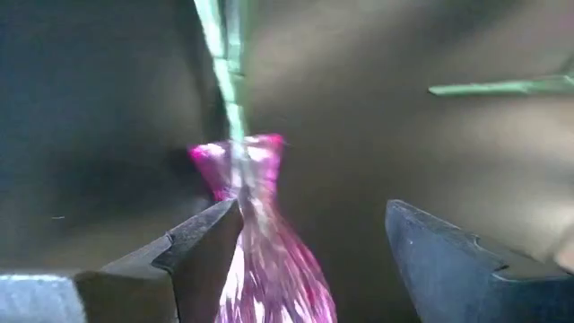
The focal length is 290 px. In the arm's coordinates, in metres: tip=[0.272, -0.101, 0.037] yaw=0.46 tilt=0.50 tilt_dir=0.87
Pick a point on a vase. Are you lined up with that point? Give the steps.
Vase: pixel (270, 261)
Spot straight below the gripper: (269, 189)
Error right in the picture ≈ -0.011 m
Error up in the picture ≈ -0.025 m
Picture right, in the arm's axes = (cos(yaw), sin(yaw)) = (cos(0.46), sin(0.46)) = (0.896, 0.444)
Picture up, in the arm's axes = (-sin(yaw), cos(yaw)) = (-0.444, 0.896)
Move = error right × picture right + error up × picture up = -0.011 × (0.896, 0.444) + (-0.025) × (-0.444, 0.896) = (0.001, -0.027) m
New position = tip + move = (0.272, -0.101) + (0.001, -0.027) = (0.273, -0.128) m
Distance to move = √(0.001² + (-0.027)²) = 0.027 m
Lined up (within 0.02 m)? 0.027 ≥ 0.02, so no
